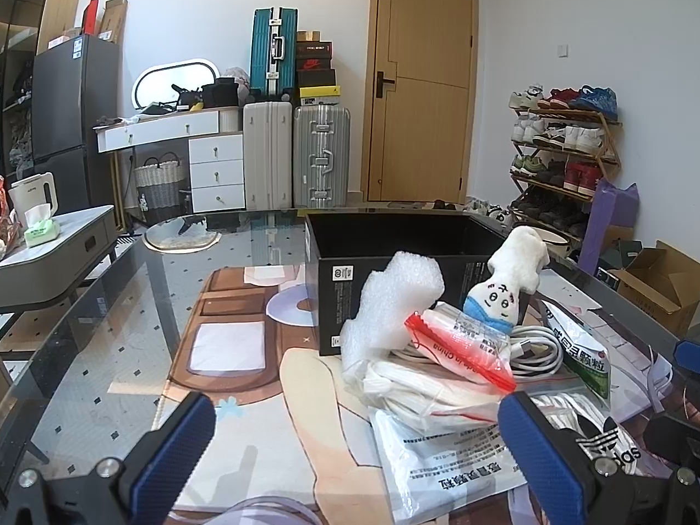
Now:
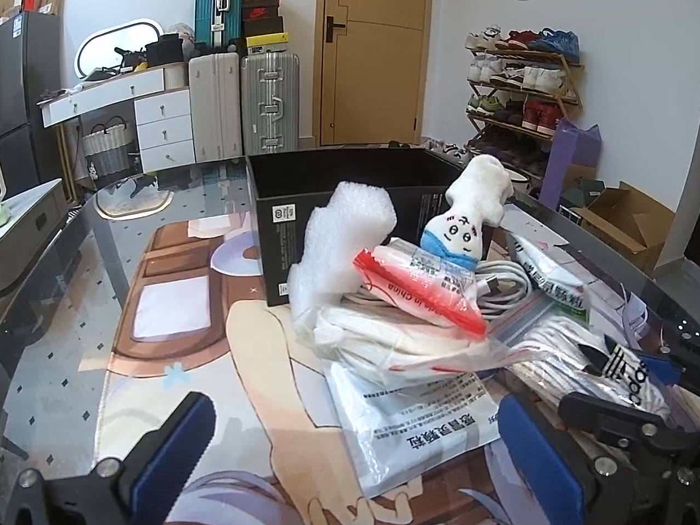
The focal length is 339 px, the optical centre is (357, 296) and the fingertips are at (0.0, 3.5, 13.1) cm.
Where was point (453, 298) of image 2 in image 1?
[489, 359]
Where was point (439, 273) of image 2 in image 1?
[478, 336]
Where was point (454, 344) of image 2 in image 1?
[488, 399]
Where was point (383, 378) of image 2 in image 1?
[424, 424]
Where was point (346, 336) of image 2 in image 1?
[393, 387]
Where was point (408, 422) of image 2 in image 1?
[441, 466]
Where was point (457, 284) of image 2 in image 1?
[493, 347]
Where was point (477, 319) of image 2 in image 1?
[509, 378]
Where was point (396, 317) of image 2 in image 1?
[438, 373]
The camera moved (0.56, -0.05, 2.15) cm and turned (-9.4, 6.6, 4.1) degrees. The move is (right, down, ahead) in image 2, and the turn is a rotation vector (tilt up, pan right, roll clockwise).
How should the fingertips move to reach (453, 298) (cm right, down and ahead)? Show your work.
Same point in image 1: (489, 359)
Lens distortion: small
With the camera's turn undone = (489, 359) rotated by (9.4, -6.6, -4.1) degrees = (446, 294)
Shift in x = 446 - 453 = -7 px, too small to triangulate
Depth ≈ 14.1 cm
Right of the camera = (x - centre x) * depth / focal length = (453 - 357) * 14.1 / 339 = 4.0 cm
Down from the camera = (y - centre y) * depth / focal length = (298 - 296) * 14.1 / 339 = 0.1 cm
From the fingertips = (right, down, depth) - fingertips = (4.0, 0.1, 14.1) - (0.0, 3.5, 13.1) = (4.0, -3.4, 1.0) cm
If I closed now, would that point be between the fingertips? no
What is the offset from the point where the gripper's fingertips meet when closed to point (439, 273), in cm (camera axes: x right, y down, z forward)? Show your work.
Same point in image 1: (478, 336)
Lens distortion: small
With the camera's turn undone = (478, 336) rotated by (9.4, -6.6, -4.1) degrees = (436, 273)
Shift in x = 436 - 439 = -3 px, too small to triangulate
Depth ≈ 14.6 cm
Right of the camera = (x - centre x) * depth / focal length = (439 - 357) * 14.6 / 339 = 3.5 cm
Down from the camera = (y - centre y) * depth / focal length = (273 - 296) * 14.6 / 339 = -1.0 cm
From the fingertips = (right, down, depth) - fingertips = (3.5, -1.0, 14.6) - (0.0, 3.5, 13.1) = (3.5, -4.5, 1.5) cm
If I closed now, would that point be between the fingertips? no
